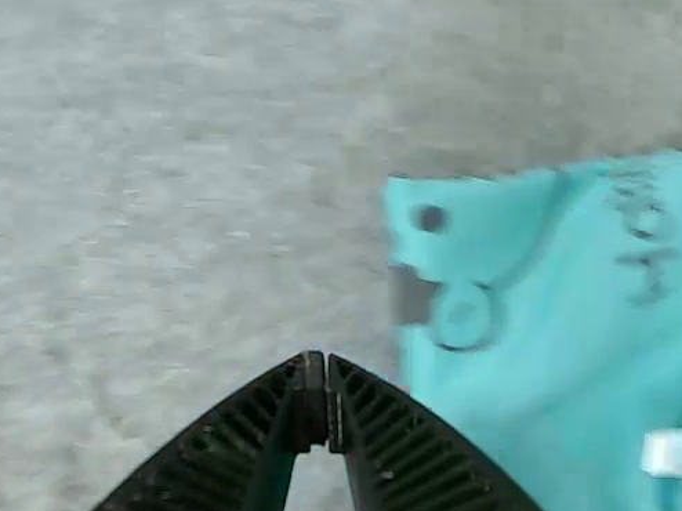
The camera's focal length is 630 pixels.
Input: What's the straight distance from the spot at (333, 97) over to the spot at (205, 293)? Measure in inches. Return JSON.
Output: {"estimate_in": 3.6}
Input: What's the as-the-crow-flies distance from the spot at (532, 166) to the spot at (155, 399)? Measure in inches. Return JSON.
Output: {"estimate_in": 6.7}
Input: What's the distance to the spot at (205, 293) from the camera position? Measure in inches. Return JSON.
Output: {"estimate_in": 9.4}
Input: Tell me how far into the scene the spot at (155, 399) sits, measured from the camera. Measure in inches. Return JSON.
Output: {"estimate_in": 9.3}
